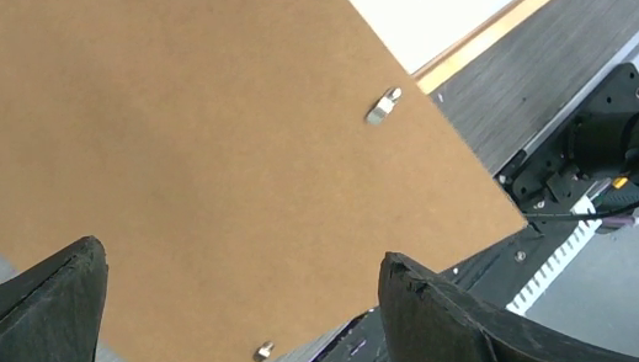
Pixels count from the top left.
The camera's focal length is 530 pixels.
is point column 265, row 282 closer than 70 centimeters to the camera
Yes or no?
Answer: Yes
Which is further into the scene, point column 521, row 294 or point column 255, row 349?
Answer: Point column 521, row 294
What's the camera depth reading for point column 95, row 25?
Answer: 27.6 centimeters
